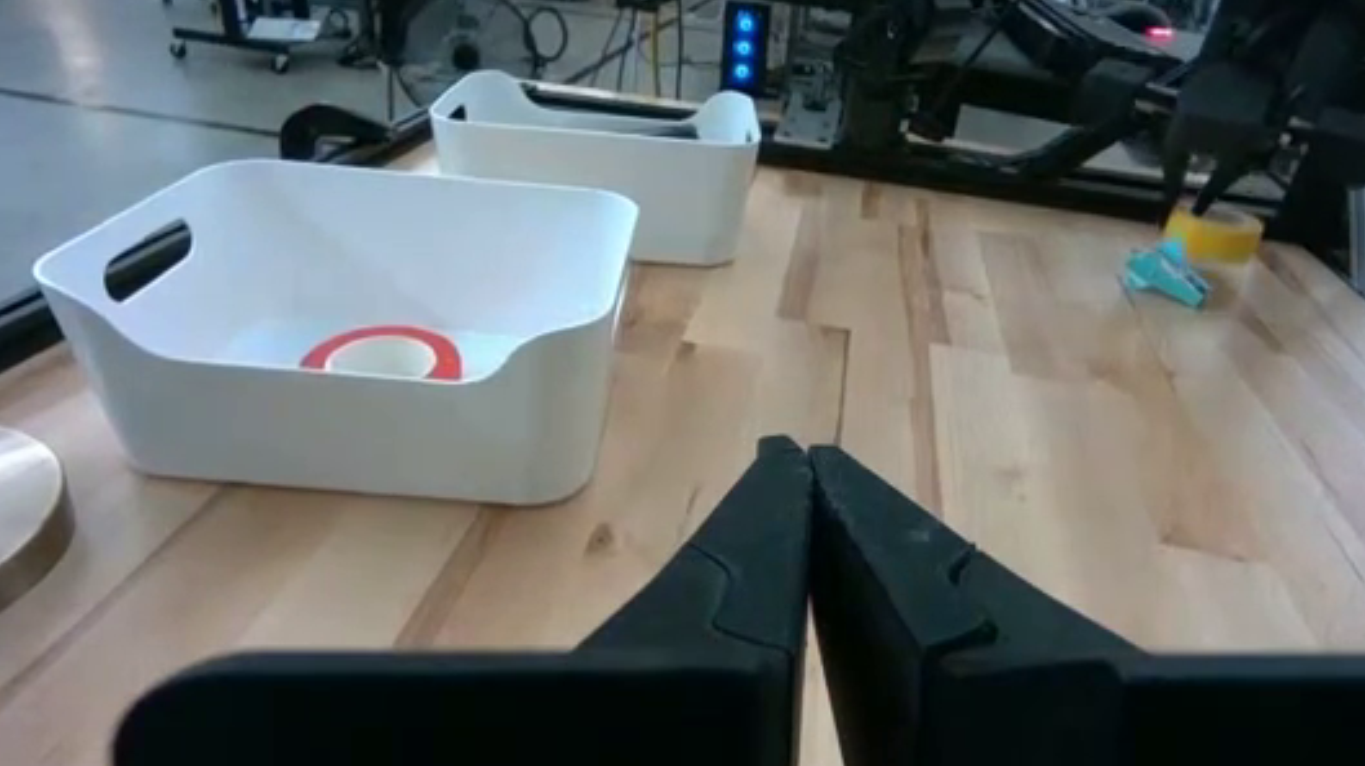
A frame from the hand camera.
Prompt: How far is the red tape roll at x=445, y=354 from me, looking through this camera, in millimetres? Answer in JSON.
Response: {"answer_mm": 360}

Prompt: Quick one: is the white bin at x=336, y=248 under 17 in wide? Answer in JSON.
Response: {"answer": true}

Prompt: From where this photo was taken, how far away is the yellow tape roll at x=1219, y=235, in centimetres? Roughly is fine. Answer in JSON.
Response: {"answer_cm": 59}

